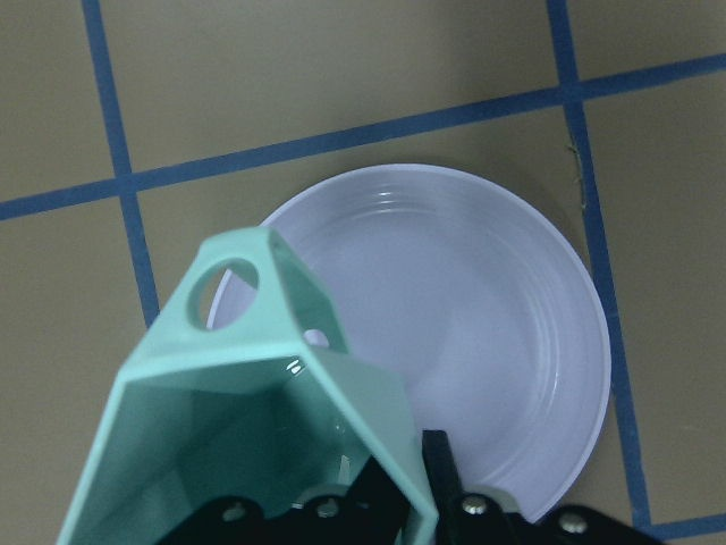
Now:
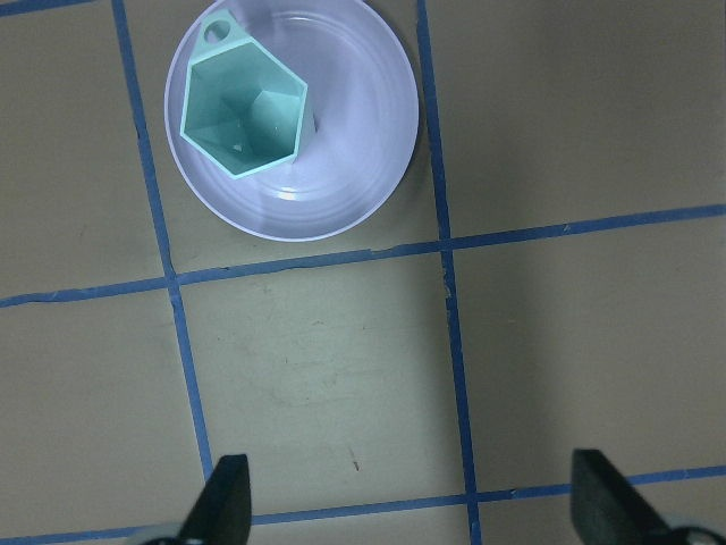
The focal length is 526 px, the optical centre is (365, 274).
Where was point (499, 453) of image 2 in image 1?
out of view
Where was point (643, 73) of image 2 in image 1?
out of view
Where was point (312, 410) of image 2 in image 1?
out of view
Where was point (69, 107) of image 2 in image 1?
[60, 354]
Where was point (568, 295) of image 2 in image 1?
out of view
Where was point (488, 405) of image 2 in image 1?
out of view
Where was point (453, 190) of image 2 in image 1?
[655, 452]
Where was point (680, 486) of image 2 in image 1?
out of view
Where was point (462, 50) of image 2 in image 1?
[659, 243]
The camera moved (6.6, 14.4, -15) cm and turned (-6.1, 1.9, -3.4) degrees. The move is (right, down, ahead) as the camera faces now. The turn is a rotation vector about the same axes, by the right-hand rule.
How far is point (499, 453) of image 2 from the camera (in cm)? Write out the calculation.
Match in image 1: out of view, so can't triangulate
Depth by eye ≈ 48.2 cm
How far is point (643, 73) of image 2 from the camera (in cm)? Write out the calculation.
Match in image 1: out of view, so can't triangulate
Depth by eye ≈ 42.1 cm
